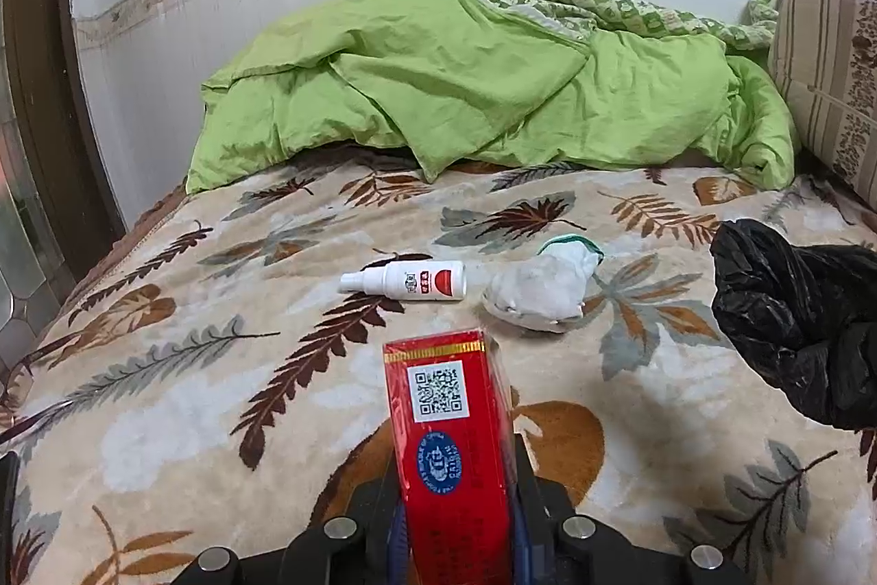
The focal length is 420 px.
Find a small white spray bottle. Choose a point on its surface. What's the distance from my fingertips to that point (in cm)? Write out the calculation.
Where the fingertips would meet: pixel (459, 448), depth ≈ 13.1 cm
Small white spray bottle: pixel (407, 280), depth ≈ 31.1 cm
Forward = object depth − fingertip depth = 31.1 − 13.1 = 18.0 cm
Right of the fingertips ≈ -3.9 cm
Down from the fingertips ≈ -7.7 cm
Distance = √(forward² + right² + down²) = √(18.0² + (-3.9)² + (-7.7)²) = 20.0 cm
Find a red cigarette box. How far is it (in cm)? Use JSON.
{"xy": [452, 471], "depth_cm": 8.9}
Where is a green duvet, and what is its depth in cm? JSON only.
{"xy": [483, 80], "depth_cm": 51.4}
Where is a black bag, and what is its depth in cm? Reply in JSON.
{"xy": [805, 327], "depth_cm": 11.3}
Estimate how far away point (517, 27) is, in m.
0.529
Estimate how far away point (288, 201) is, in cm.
51.3
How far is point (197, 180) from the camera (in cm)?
60.0
